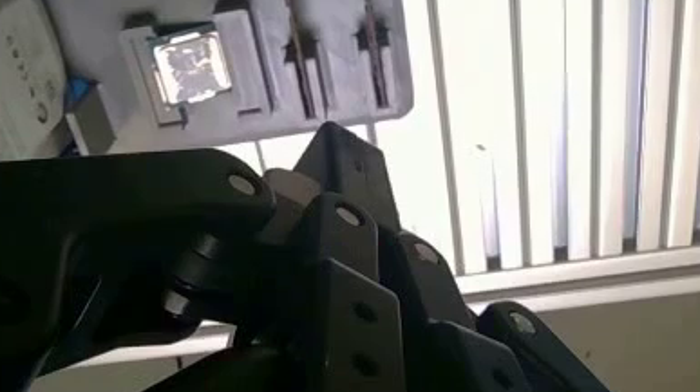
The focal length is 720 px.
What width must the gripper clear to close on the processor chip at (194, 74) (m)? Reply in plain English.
The real width of the processor chip at (194, 74) is roughly 0.035 m.
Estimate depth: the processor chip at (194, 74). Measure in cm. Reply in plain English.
The camera sees the processor chip at (194, 74) at a depth of 35.8 cm.
